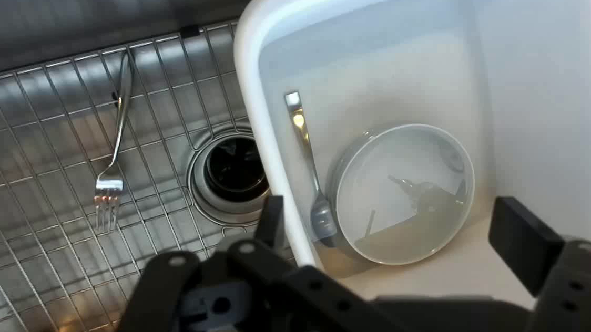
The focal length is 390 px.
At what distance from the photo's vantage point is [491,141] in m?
0.493

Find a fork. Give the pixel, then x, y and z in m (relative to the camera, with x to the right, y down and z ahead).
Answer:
(114, 149), at (-0.197, -0.018, 0.432)

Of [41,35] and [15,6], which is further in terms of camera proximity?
[41,35]

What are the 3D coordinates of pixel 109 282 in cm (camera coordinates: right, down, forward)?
(-22.8, 14.3, 48.6)

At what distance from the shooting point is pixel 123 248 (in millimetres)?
480

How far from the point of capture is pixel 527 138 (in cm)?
44.2

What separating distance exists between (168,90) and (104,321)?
306 mm

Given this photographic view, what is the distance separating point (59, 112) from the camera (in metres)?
0.419

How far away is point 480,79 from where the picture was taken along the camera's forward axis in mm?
468

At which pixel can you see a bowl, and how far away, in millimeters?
(405,192), 477 millimeters

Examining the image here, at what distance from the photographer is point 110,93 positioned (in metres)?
0.423

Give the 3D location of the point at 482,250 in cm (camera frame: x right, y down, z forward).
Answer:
(23.2, 10.5, 46.9)

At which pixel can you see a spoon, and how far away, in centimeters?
(307,139), 45.6 centimeters

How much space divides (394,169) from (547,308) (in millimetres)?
391

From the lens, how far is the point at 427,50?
1.482 ft

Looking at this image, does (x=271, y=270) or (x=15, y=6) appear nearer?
(x=271, y=270)

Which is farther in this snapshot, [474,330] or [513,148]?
[513,148]

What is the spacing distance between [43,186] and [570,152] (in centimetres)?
56.9

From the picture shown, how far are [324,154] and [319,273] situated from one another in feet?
1.222

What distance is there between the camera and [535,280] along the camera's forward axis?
0.413 feet
